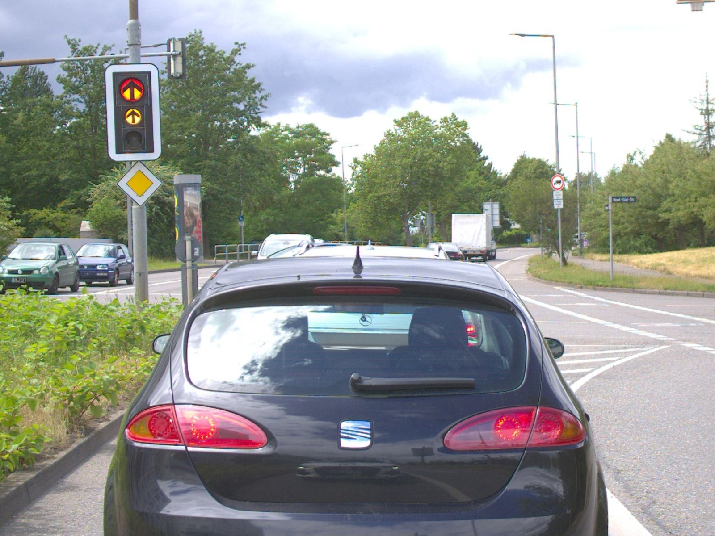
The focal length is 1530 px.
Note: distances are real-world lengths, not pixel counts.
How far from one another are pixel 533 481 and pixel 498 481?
11cm

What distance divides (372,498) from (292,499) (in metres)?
0.25

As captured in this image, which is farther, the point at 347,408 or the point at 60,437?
the point at 60,437

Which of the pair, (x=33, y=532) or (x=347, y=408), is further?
(x=33, y=532)

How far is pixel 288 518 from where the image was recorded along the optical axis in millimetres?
4781

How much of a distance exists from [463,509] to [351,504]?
354mm

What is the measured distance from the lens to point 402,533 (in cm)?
469

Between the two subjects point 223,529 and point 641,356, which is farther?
point 641,356

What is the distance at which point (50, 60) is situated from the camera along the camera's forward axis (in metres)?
36.4

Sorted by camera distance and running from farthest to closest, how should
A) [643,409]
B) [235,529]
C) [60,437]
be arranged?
[643,409] → [60,437] → [235,529]

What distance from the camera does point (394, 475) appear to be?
4.84 m

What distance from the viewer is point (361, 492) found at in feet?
15.7

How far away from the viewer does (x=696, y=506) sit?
8907mm

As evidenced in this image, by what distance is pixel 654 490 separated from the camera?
954cm

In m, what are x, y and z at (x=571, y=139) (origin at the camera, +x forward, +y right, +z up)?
(66.20, 9.26, 5.52)

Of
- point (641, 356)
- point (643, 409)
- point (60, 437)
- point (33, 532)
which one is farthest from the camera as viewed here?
point (641, 356)

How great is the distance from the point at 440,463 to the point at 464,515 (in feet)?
0.59

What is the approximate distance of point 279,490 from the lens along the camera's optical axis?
4788 mm

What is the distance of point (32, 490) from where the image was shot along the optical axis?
8626 millimetres

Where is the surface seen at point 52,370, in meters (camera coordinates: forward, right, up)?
(13.27, -2.64, -0.88)

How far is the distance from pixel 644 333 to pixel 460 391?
20.6m

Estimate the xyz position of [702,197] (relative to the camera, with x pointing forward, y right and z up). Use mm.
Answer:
(77743, 17540, 3554)

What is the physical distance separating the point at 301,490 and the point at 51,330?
10.6 m
